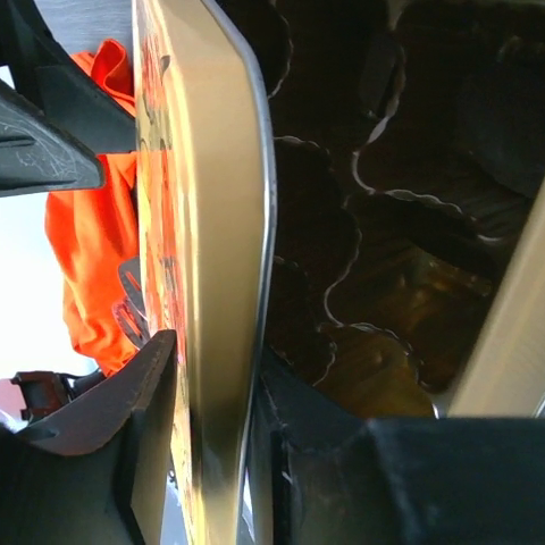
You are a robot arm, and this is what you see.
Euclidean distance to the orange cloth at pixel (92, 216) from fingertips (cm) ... 31
